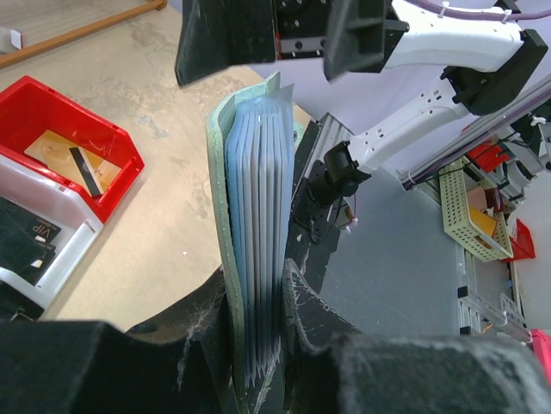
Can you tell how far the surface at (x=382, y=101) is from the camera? approx. 0.856 meters
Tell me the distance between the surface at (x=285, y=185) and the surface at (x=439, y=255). approx. 0.908 meters
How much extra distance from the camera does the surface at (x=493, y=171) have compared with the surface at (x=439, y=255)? approx. 0.323 meters
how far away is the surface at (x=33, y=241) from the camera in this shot approx. 0.404 meters
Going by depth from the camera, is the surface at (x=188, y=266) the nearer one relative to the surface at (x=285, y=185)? no
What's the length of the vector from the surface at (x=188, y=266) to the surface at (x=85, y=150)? approx. 0.236 meters
